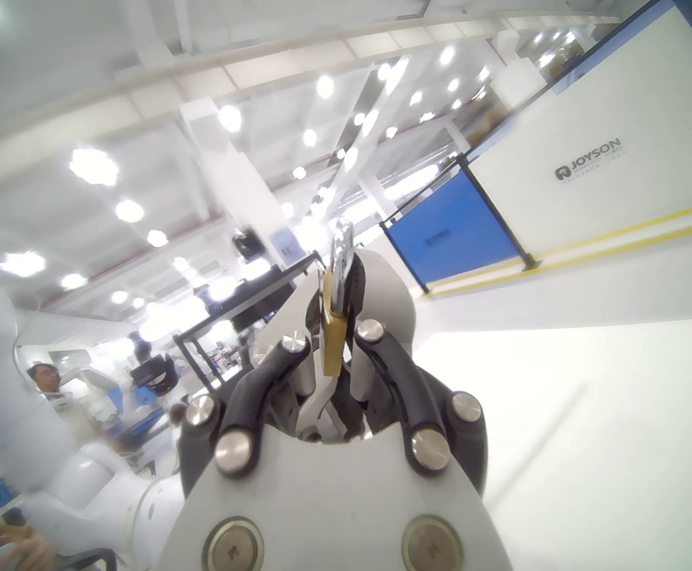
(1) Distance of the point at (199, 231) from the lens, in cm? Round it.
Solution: Depth: 439cm.
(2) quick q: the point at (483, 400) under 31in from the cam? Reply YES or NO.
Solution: YES
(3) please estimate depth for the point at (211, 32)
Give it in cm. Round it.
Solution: It's about 212cm away.
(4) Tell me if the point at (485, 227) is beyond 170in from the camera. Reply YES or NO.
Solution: NO
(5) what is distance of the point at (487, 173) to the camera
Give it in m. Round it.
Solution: It's 2.18m away.
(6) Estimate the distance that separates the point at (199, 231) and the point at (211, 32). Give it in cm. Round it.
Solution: roughly 294cm
